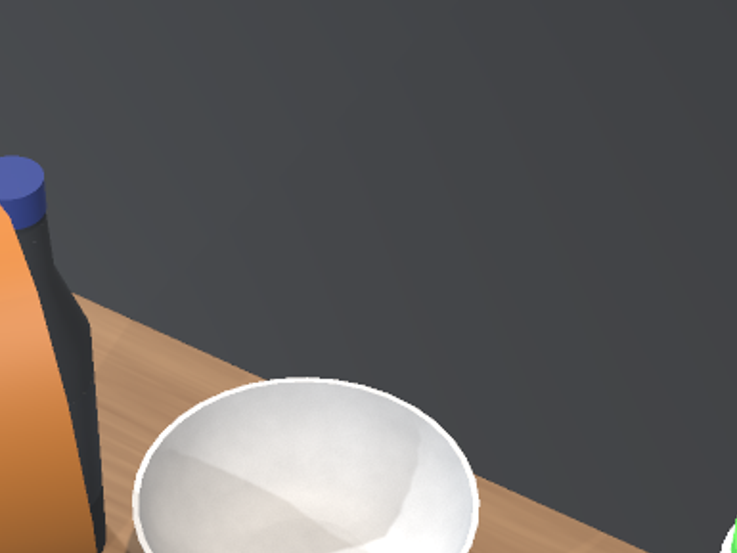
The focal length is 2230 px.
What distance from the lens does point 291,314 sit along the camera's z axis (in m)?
2.167

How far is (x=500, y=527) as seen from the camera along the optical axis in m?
1.120

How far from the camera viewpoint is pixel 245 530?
110.6 centimetres

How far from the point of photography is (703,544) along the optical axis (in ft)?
6.432

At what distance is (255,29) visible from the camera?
2.523 m

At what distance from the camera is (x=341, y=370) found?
2111 mm

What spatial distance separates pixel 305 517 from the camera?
111.5 centimetres

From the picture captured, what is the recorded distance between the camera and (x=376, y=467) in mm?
1118

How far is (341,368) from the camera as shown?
2.113m
